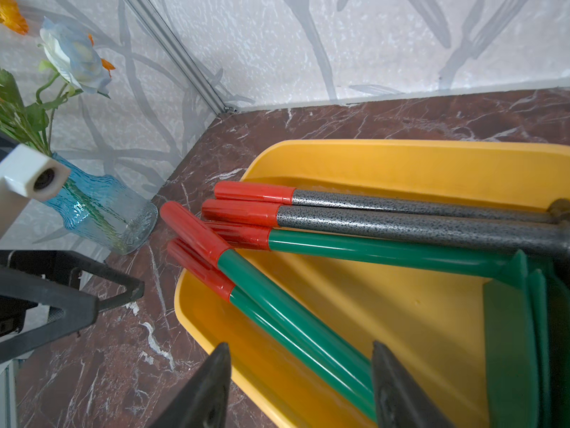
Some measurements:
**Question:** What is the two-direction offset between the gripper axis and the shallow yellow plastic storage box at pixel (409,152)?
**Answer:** 4 in to the right and 1 in up.

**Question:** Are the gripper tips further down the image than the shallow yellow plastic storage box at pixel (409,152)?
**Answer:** Yes.

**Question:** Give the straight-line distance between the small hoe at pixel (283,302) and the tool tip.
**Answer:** It measures 4 in.

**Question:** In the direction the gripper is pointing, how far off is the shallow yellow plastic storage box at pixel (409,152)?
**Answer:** That'd be 7 in.

